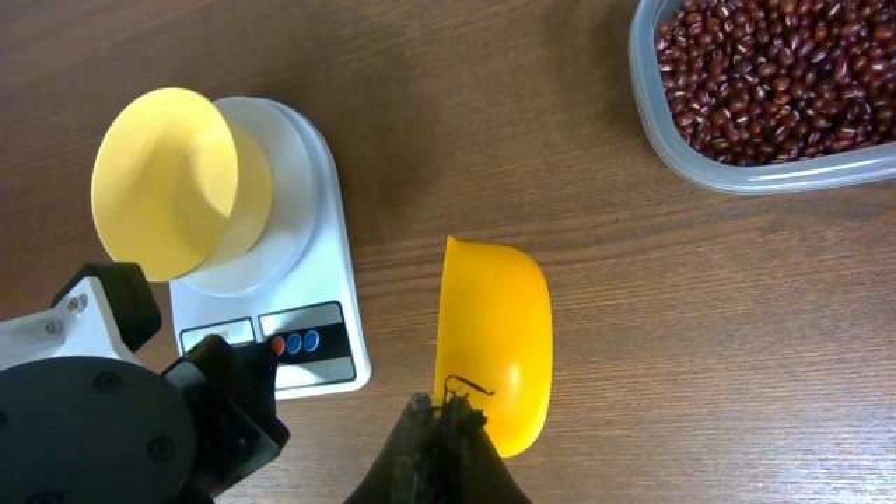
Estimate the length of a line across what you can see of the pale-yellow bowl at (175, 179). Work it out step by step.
Actual span: about 12.0 cm
Edge pixels: (106, 134), (248, 250)
Apparent span = sqrt((248 - 106)^2 + (250 - 134)^2) = 183 px
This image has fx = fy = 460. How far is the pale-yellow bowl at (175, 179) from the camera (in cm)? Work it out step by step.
Depth = focal length * actual span / apparent span = 460 * 12.0 / 183 = 30.2 cm
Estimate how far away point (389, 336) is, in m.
0.315
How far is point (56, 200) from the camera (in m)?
0.429
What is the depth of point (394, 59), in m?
0.329
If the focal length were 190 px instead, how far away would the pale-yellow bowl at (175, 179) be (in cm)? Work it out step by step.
Depth = focal length * actual span / apparent span = 190 * 12.0 / 183 = 12.5 cm
